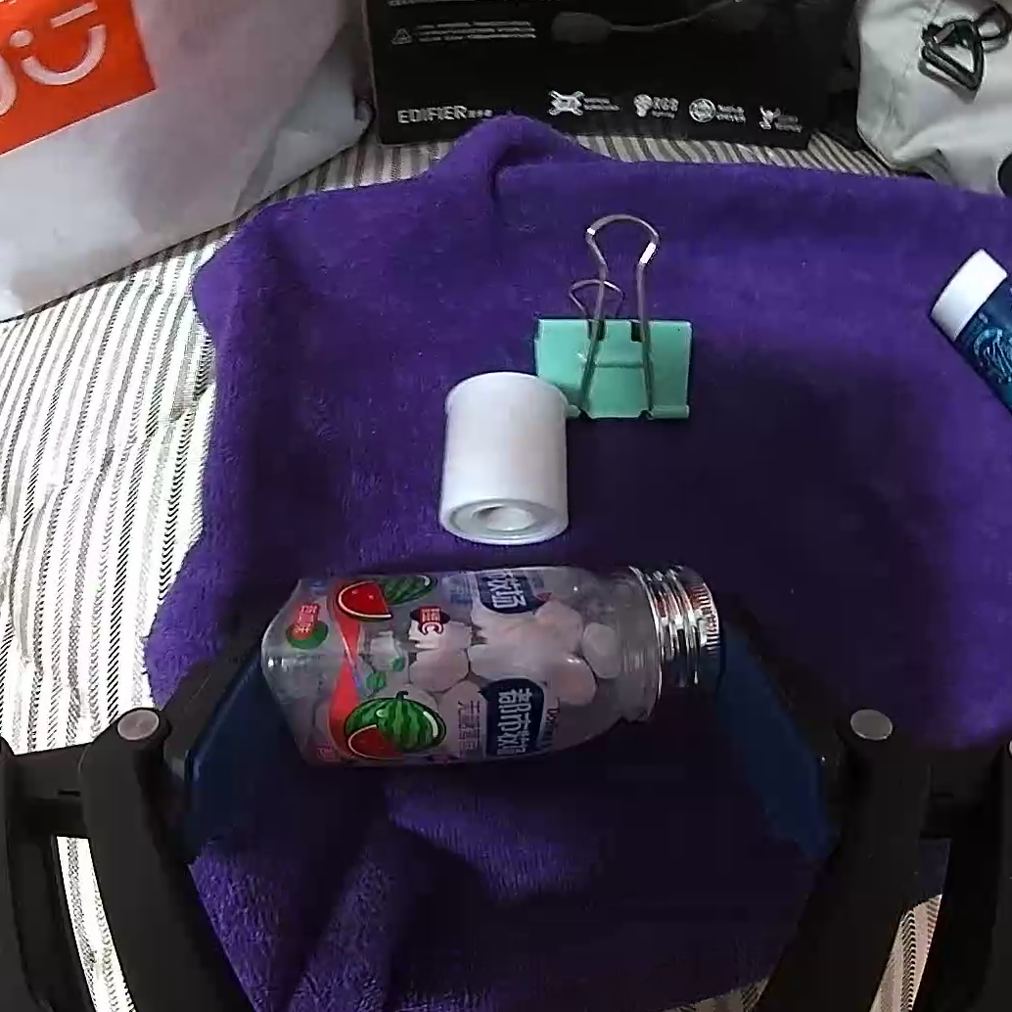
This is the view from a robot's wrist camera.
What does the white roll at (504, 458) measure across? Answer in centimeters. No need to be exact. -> Around 3 cm, I'd say.
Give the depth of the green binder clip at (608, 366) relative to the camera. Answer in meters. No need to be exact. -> Approximately 0.16 m.
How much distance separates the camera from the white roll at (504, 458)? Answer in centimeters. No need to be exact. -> I'd say 13 cm.
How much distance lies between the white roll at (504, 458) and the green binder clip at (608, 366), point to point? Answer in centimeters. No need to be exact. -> My estimate is 5 cm.
